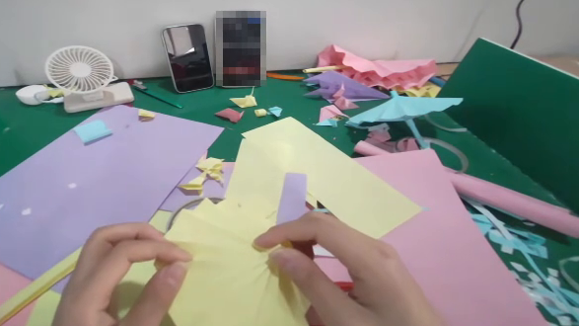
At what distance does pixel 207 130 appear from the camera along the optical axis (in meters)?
0.44

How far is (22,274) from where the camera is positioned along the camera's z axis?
0.27m

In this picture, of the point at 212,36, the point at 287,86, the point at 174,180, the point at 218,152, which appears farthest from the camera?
the point at 287,86

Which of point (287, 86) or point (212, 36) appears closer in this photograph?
point (212, 36)

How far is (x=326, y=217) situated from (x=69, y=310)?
0.15 meters

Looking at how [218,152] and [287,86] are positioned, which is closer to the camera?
[218,152]

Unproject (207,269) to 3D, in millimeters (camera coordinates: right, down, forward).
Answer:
(-50, 81, 199)

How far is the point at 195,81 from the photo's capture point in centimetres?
59.5

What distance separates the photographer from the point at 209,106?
0.48 m

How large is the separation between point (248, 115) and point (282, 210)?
0.20 m

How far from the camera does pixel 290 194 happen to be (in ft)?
1.22

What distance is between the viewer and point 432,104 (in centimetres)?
40.9

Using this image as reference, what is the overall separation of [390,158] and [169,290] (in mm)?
317

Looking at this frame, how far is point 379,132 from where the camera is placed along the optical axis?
48.4 cm

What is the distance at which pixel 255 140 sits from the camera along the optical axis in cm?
41.2

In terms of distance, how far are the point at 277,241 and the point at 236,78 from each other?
17.70 inches

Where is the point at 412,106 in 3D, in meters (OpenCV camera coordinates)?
(0.145, -0.092, 0.409)

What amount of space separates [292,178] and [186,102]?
0.25m

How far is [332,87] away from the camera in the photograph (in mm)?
530

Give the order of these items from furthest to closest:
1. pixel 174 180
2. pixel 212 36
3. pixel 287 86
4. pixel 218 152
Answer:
pixel 287 86 > pixel 212 36 > pixel 218 152 > pixel 174 180

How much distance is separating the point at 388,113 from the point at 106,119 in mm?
400

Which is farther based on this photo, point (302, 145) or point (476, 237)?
point (302, 145)

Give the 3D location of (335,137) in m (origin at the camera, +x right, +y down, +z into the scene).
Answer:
(0.063, -0.049, 0.465)
